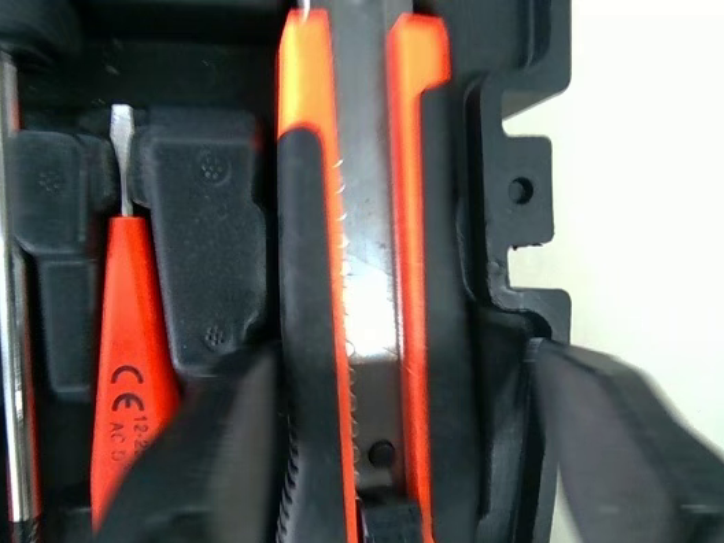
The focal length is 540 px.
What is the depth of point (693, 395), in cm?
13.3
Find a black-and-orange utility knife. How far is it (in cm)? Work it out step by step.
Location: (384, 460)
Opposite edges: (282, 319), (467, 320)
Apparent size = sqrt((467 - 282)^2 + (320 - 319)^2) = 185 px
Real size: about 3.3 cm
Depth = focal length * real size / apparent size = 540 * 3.3 / 185 = 9.6 cm
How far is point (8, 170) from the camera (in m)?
0.088
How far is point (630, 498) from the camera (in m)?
0.072
